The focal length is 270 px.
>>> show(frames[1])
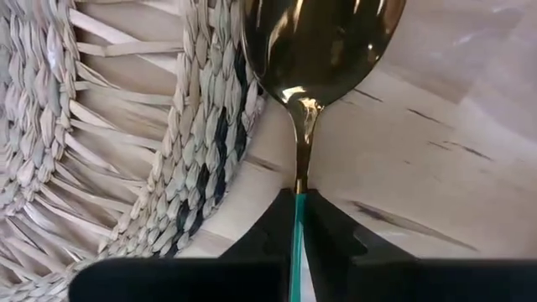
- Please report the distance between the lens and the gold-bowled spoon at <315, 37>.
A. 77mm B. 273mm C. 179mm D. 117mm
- A. 77mm
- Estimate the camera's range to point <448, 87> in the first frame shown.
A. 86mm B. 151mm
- A. 86mm
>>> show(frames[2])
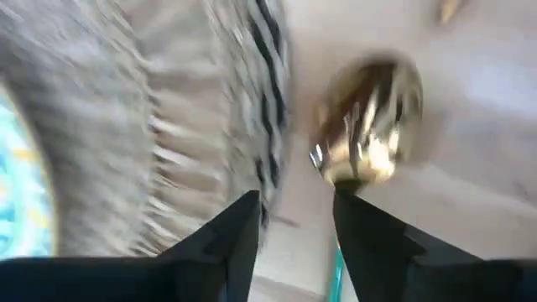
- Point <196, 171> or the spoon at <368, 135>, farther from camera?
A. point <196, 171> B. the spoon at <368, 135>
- A. point <196, 171>
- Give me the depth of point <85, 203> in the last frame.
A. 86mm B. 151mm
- B. 151mm
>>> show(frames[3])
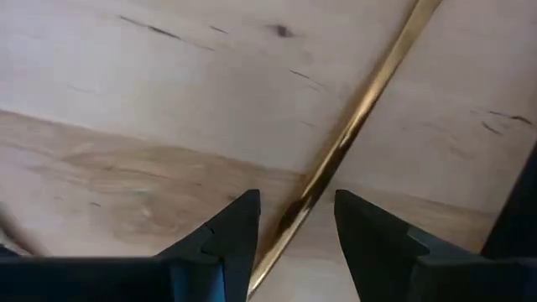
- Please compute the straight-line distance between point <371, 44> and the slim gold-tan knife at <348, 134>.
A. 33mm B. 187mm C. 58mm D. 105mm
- A. 33mm
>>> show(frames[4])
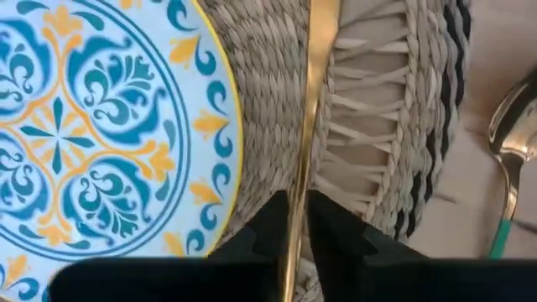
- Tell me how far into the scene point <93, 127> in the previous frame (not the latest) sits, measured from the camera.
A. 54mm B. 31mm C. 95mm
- C. 95mm
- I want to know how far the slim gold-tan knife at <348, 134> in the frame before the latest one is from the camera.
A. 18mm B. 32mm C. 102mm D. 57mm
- C. 102mm
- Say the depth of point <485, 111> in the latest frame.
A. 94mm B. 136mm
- B. 136mm
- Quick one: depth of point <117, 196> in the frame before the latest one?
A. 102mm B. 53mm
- A. 102mm
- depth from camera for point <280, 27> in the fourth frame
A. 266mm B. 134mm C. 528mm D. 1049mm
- B. 134mm
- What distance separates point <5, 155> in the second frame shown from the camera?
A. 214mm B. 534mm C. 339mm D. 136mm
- D. 136mm
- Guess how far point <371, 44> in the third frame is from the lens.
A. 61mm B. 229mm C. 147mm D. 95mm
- D. 95mm
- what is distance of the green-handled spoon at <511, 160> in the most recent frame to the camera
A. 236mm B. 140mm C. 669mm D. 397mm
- B. 140mm
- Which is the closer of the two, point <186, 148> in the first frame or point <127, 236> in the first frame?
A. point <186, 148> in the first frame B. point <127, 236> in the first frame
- A. point <186, 148> in the first frame
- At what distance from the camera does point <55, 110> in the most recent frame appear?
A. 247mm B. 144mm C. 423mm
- B. 144mm
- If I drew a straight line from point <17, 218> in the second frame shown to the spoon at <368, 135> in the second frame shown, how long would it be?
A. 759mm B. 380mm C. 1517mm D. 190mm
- D. 190mm
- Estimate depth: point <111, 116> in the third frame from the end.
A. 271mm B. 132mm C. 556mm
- B. 132mm
